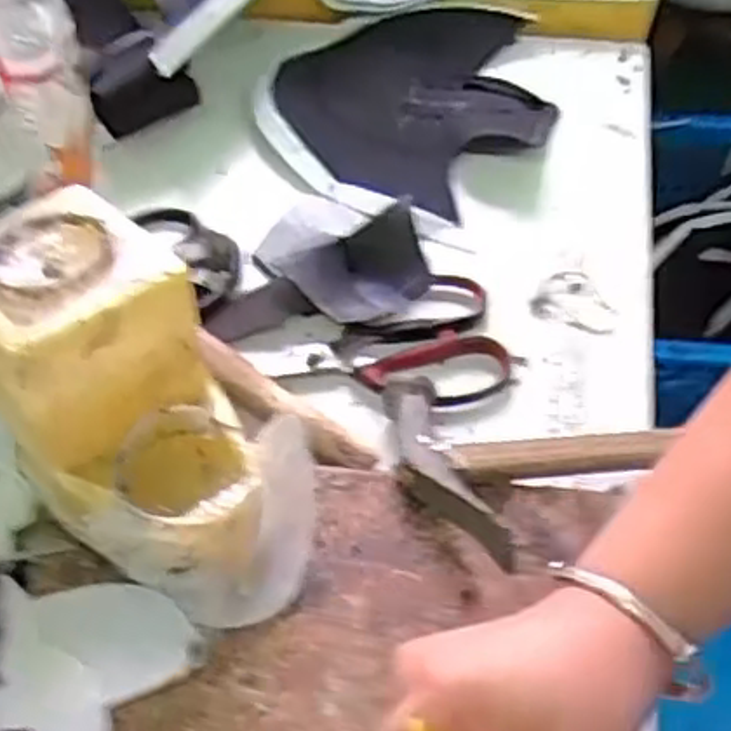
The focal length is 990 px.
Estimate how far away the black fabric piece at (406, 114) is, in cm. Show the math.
Endpoints: (254, 114), (559, 114)
Physical size ≈ 22.2 cm
Size in pixels = 559 − 254 = 305 px
Depth = focal length × physical size / size in pixels = 990 × 22.2 / 305 = 72.1 cm
